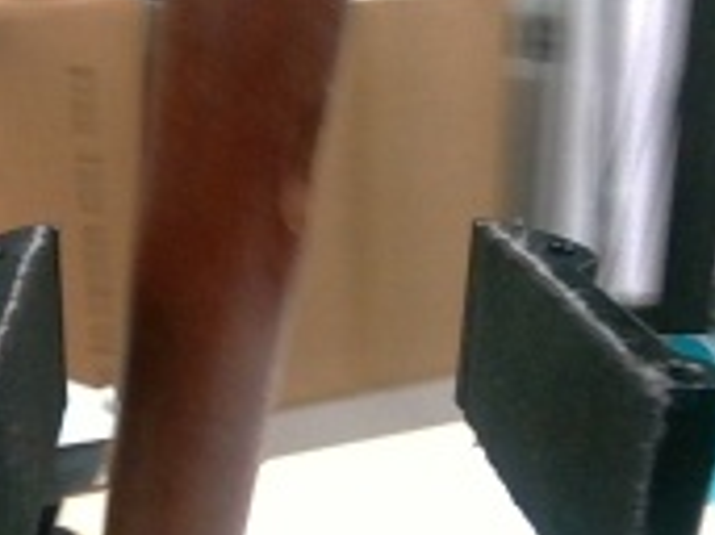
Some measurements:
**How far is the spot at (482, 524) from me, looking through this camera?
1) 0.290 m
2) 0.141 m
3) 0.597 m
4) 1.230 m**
3

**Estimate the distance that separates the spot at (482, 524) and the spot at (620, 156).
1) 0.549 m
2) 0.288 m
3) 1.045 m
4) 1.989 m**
3

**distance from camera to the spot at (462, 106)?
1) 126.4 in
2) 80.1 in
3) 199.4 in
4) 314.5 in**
2

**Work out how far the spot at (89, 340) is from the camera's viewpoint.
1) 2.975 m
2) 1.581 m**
2

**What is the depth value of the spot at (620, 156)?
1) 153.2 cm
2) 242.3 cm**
1

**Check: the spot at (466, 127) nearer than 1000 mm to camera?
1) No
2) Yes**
1

